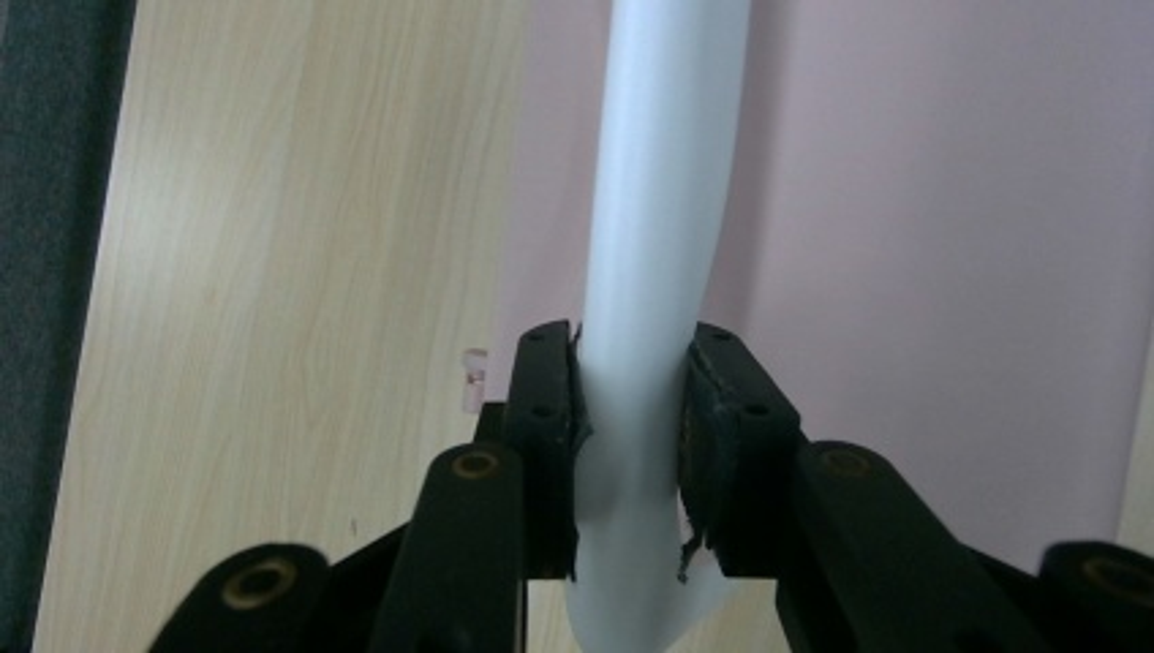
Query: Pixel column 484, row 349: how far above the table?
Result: 0.0 cm
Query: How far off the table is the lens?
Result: 30.4 cm
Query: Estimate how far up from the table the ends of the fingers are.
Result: 19.2 cm
